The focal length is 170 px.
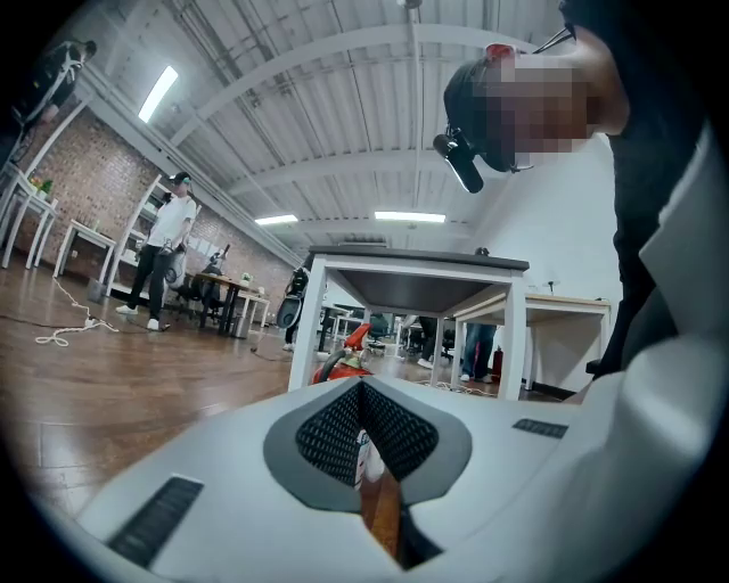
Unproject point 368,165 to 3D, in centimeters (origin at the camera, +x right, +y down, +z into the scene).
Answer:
(10.3, -174.9, 217.5)

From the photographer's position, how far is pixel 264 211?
3.780 metres

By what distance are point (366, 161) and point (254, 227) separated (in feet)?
10.972

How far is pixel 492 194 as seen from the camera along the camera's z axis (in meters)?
2.315

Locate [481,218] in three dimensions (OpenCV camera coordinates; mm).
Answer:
(2445, -1417, 2968)

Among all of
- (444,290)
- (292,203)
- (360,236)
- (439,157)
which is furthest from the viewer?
(360,236)

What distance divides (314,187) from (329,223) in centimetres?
106.7

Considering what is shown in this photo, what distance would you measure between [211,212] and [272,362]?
3708mm

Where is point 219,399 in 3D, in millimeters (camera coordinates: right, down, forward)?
(-665, 526, 586)

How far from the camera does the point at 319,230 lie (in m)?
4.053

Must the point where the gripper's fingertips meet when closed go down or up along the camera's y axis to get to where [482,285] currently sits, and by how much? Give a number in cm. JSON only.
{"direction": "up", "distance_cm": 6.2}

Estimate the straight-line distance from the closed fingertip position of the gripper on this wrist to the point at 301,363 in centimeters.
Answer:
53.1

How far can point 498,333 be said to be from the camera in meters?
2.483

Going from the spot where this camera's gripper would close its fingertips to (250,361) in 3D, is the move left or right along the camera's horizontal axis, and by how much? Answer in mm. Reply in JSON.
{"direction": "left", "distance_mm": 978}

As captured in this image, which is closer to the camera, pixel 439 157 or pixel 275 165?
pixel 439 157

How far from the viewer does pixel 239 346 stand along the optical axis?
1657 mm

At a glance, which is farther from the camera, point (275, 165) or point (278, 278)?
point (278, 278)

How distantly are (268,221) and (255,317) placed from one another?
2.829 meters

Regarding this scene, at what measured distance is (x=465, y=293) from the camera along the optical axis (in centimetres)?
78.9

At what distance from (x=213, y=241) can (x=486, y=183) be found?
17.887 ft

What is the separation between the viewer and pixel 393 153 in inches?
82.36

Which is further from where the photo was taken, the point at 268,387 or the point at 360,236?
the point at 360,236

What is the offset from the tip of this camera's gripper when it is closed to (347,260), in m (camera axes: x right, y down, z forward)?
(-0.056, -0.152, 0.509)

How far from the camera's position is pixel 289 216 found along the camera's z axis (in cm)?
314.3

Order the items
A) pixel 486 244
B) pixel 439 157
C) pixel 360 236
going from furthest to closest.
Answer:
pixel 360 236
pixel 486 244
pixel 439 157

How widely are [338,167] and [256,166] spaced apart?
1.687 m

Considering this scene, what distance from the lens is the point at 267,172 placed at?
102.17 inches
